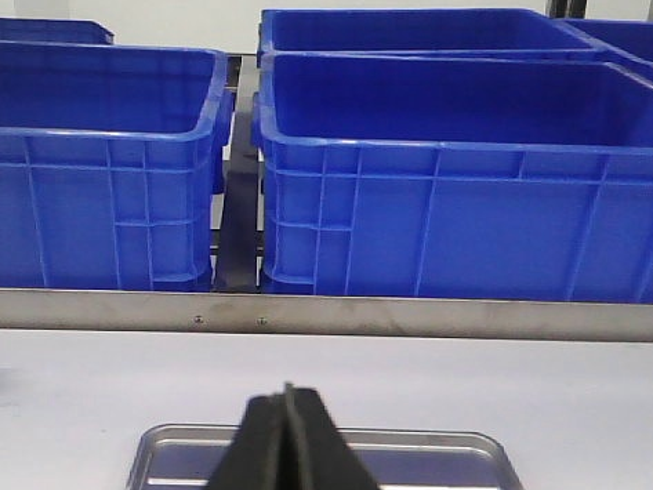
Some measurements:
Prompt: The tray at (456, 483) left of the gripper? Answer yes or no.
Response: No.

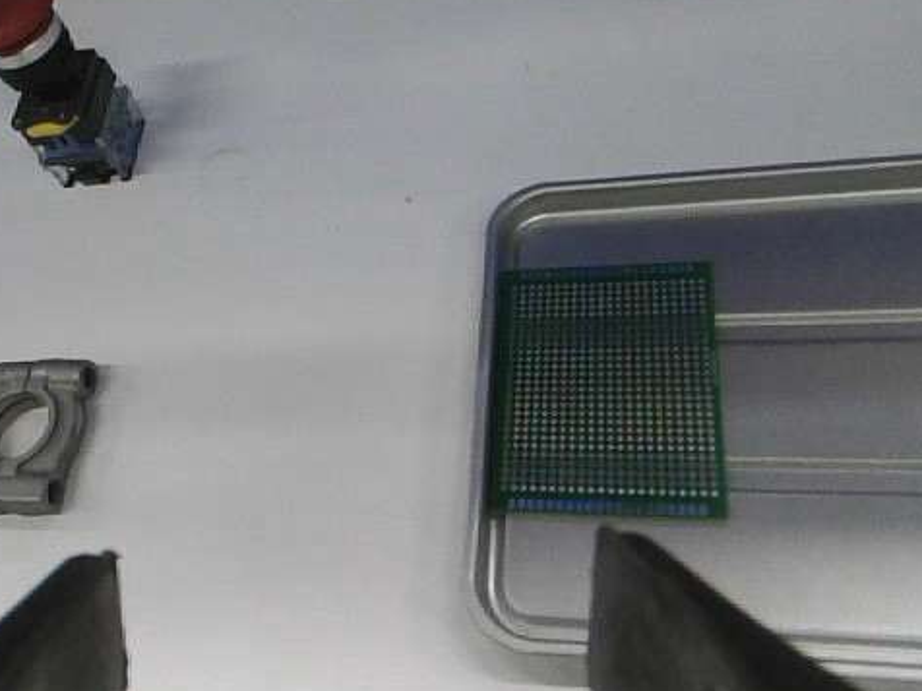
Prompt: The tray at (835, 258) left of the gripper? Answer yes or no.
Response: No.

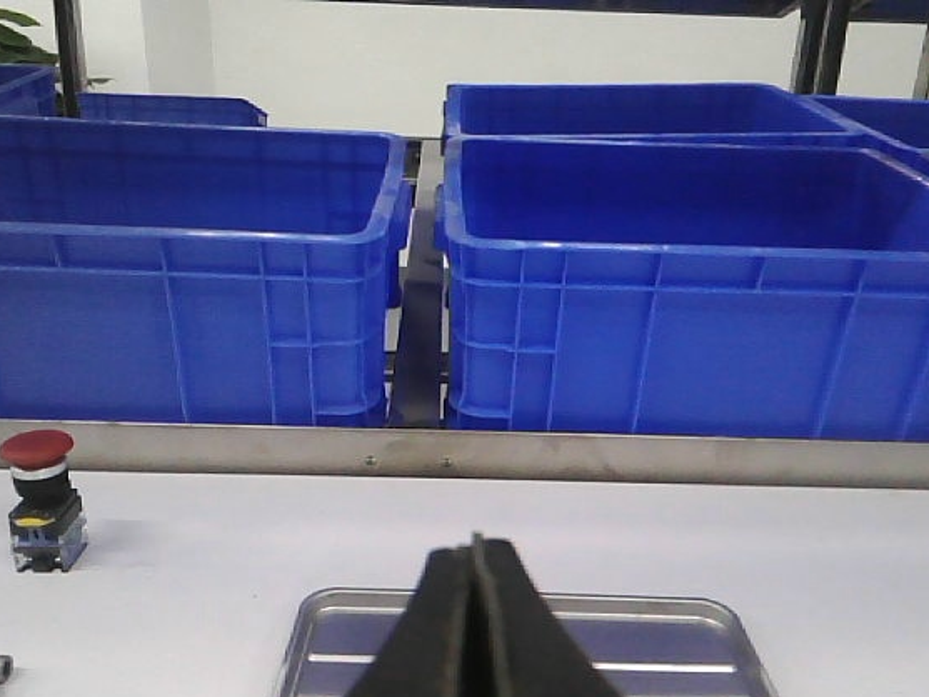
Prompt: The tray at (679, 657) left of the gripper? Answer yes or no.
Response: No.

